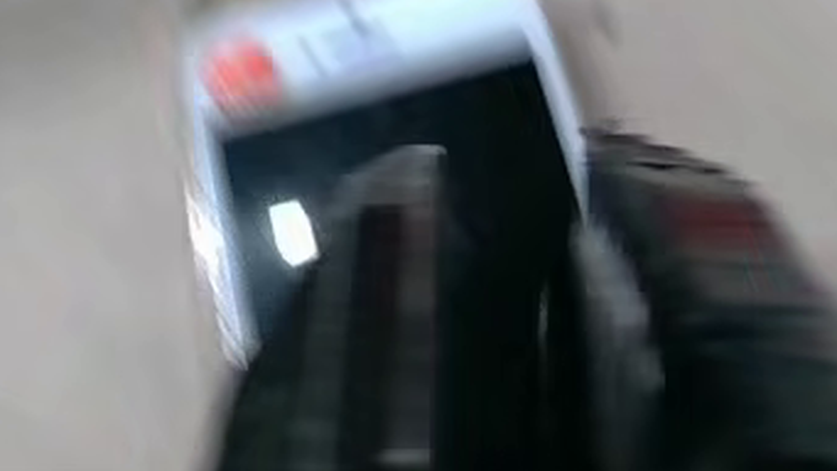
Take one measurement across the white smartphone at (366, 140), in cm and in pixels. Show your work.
Real span ≈ 5.1 cm
Edges: (202, 190), (567, 81)
Apparent span = √((567 − 202)² + (190 − 81)²) = 381 px
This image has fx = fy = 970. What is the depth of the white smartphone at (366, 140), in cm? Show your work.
Depth = focal length × real span ÷ apparent span = 970 × 5.1 ÷ 381 = 13.0 cm
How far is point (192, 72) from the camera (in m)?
0.136
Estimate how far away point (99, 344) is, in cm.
14.8
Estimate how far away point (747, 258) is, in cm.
6.9
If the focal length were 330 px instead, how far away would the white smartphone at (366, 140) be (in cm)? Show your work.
Depth = focal length × real span ÷ apparent span = 330 × 5.1 ÷ 381 = 4.4 cm
